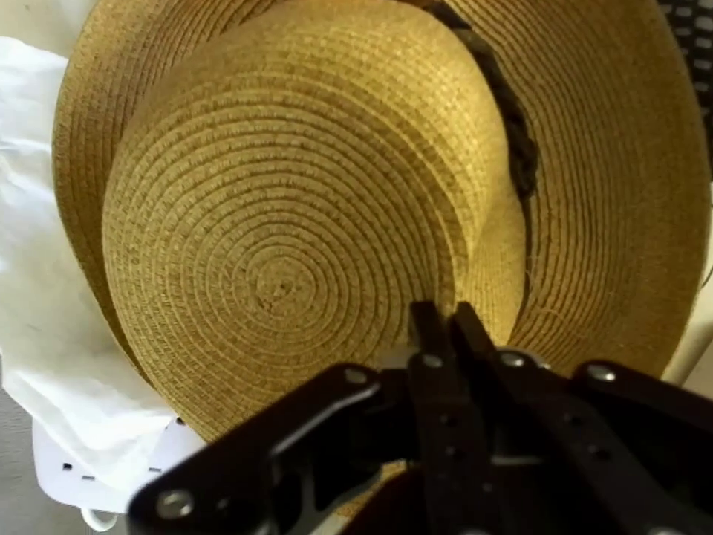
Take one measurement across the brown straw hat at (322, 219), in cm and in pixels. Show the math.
Real span ≈ 28.7 cm
Edges: (63, 219), (707, 219)
Span in the image = 707 - 63 = 644 px
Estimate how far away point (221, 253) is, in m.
0.187
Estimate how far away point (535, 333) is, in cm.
25.7
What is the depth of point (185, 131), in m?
0.168
